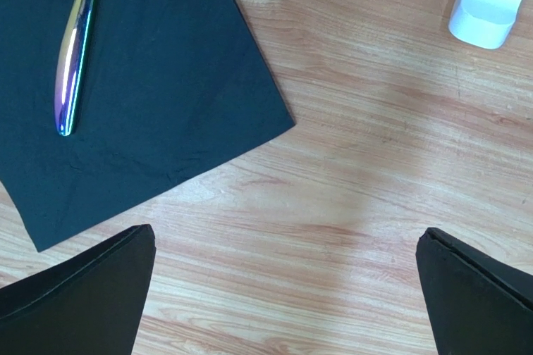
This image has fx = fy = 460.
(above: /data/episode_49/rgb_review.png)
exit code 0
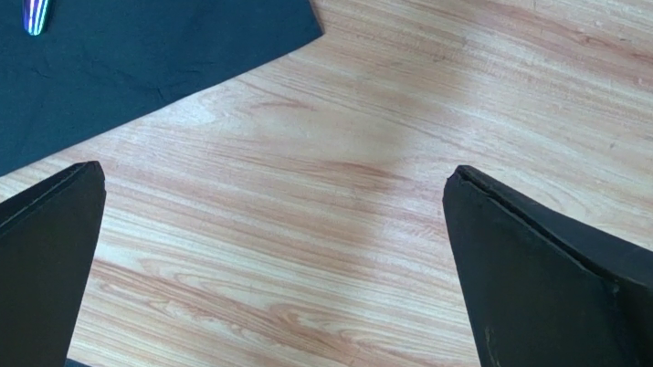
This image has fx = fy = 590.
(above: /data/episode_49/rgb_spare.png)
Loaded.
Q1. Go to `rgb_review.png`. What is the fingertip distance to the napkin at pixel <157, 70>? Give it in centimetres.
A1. ~17.6 cm

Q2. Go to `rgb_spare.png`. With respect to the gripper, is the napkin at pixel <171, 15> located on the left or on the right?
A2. left

